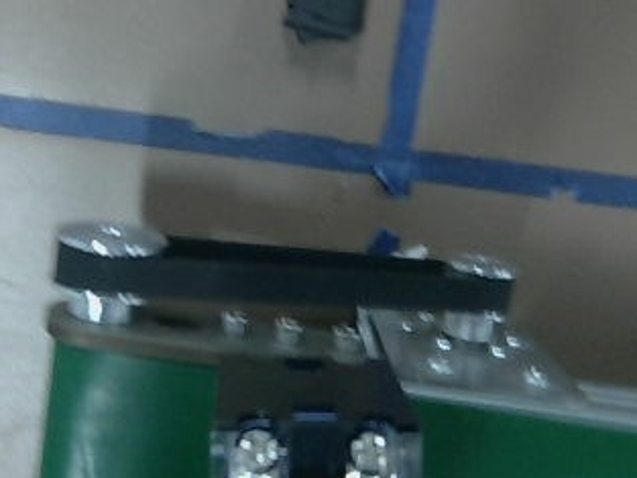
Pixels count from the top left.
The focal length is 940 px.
Question: Give me the range from the camera to the surface at x=477, y=468. I need it in cm.
Answer: The estimated depth of the surface at x=477, y=468 from the camera is 23.7 cm.

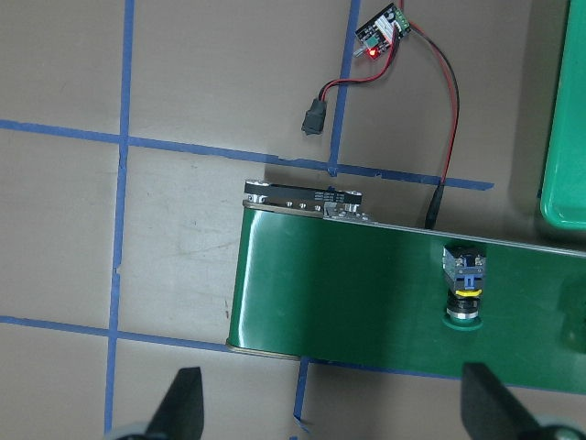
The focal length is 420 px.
Question: Give me the range from the camera to the surface at x=252, y=368. I need it in cm.
Answer: The estimated depth of the surface at x=252, y=368 from the camera is 53.3 cm.

